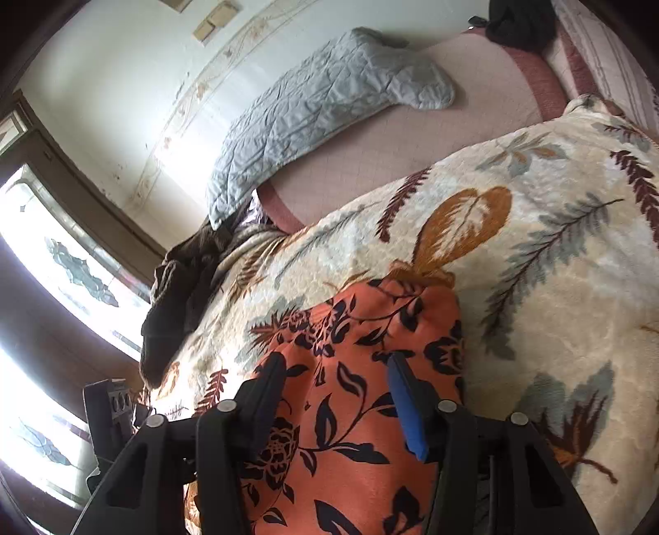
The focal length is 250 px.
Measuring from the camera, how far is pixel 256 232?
0.69 meters

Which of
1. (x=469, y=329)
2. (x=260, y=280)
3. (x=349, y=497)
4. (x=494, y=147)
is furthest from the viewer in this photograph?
(x=260, y=280)

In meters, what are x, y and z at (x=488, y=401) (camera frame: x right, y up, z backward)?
(0.119, -0.086, -0.155)

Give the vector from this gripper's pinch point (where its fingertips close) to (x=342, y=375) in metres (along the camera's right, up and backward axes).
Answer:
(0.005, -0.027, -0.052)

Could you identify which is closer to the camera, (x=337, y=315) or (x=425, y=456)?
(x=425, y=456)

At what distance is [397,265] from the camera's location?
31.1cm

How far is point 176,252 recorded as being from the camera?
2.282 ft

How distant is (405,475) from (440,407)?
74 millimetres

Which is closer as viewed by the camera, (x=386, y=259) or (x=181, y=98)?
(x=386, y=259)

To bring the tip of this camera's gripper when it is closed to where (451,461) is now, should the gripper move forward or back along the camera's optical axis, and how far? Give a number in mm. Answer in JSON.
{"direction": "back", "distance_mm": 78}

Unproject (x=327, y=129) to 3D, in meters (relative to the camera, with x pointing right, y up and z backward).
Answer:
(-0.013, 0.297, -0.400)

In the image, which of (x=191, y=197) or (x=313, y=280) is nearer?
(x=313, y=280)

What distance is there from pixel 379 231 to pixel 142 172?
123.1cm

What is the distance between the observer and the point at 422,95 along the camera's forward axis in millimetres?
319

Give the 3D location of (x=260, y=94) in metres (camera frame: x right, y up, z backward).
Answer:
(-0.238, 0.632, -0.608)

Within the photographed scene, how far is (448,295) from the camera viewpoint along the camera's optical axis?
19.6cm

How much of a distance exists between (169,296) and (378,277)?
61.9 cm

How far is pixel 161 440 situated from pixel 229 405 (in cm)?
2.8

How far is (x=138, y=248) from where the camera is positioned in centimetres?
104.2

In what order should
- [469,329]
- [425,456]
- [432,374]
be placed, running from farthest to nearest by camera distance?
[469,329] > [432,374] > [425,456]

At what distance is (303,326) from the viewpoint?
0.924ft

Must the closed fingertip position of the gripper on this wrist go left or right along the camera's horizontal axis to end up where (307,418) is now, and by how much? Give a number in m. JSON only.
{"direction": "left", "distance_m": 0.021}

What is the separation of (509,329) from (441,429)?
157 mm

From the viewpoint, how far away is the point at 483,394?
16.1 cm

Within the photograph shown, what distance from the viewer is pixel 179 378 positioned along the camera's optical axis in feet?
1.67

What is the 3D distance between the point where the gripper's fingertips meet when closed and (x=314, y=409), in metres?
0.07

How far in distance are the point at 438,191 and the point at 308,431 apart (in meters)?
0.36
